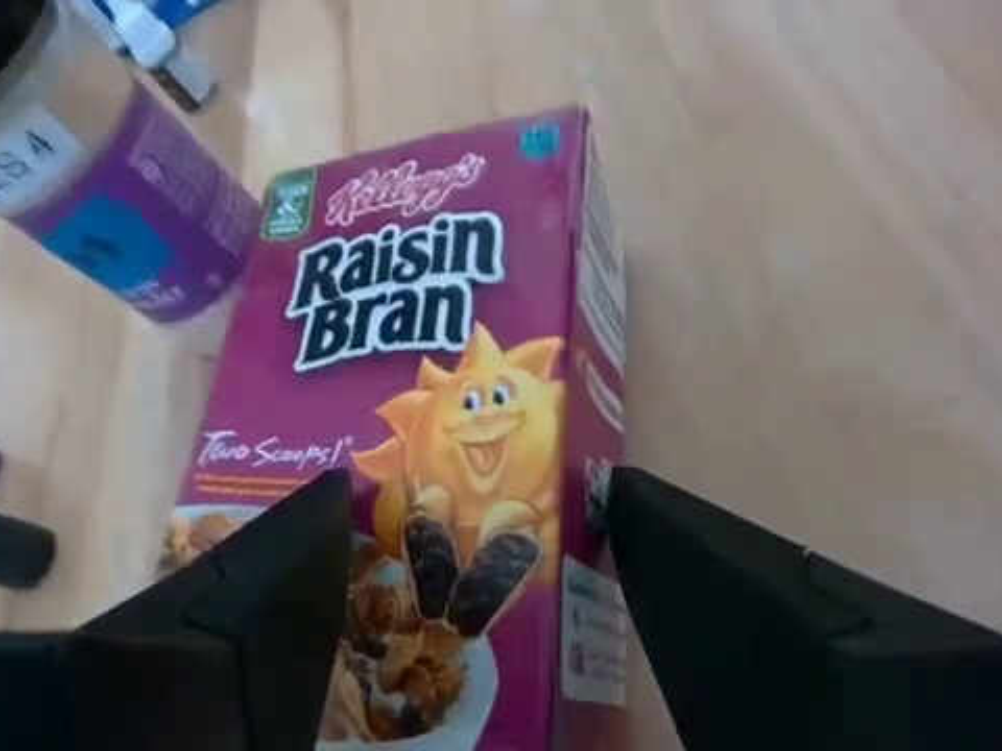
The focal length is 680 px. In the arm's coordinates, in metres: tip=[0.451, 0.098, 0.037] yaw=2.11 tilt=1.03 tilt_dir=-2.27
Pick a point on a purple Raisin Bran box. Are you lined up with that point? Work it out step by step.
Purple Raisin Bran box: at (441, 397)
Where the gripper would land, going straight down: (476, 492)
Offset right in the picture ≈ -0.001 m
Offset up in the picture ≈ 0.011 m
Picture right, in the arm's axes = (cos(yaw), sin(yaw)) = (cos(2.11), sin(2.11)) = (-0.513, 0.858)
Picture up, in the arm's axes = (-sin(yaw), cos(yaw)) = (-0.858, -0.513)
Move = offset right × picture right + offset up × picture up = -0.001 × (-0.513, 0.858) + 0.011 × (-0.858, -0.513) = (-0.009, -0.007) m
New position = tip + move = (0.451, 0.098) + (-0.009, -0.007) = (0.442, 0.091) m
Distance to move = √((-0.009)² + (-0.007)²) = 0.011 m
Lined up (within 0.02 m)? 0.011 < 0.02, so yes
